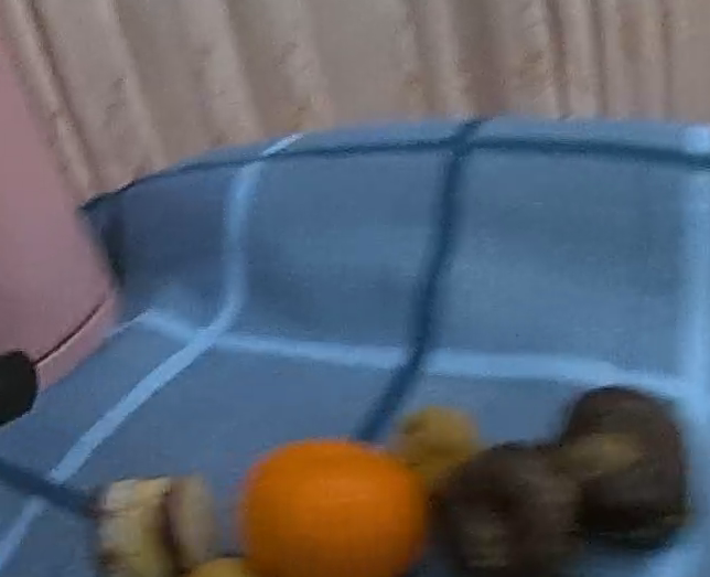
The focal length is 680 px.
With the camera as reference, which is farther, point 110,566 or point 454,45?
point 454,45

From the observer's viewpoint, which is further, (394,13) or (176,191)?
(394,13)

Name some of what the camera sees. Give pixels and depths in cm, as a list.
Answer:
- blue checked cloth [612,270]: 24.4 cm
- orange [337,520]: 14.9 cm

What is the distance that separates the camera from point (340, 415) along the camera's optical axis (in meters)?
0.235

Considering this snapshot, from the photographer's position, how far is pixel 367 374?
0.253 metres

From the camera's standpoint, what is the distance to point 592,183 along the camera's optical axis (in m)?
0.258

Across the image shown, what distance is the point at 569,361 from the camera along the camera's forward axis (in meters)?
0.226

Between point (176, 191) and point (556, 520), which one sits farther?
point (176, 191)

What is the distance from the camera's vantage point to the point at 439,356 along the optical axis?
0.249 metres

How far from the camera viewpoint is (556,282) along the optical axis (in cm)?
24.9

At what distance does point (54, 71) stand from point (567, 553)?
0.931 metres

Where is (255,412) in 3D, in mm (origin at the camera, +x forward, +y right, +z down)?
(246, -37, 45)

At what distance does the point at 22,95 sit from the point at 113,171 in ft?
2.215

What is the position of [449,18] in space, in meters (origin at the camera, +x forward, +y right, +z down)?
(1.189, 0.168, -0.514)

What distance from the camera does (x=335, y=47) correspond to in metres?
1.113

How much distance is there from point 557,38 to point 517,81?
147 millimetres

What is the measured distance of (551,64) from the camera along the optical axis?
1.268 m

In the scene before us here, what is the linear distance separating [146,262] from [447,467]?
0.247 meters
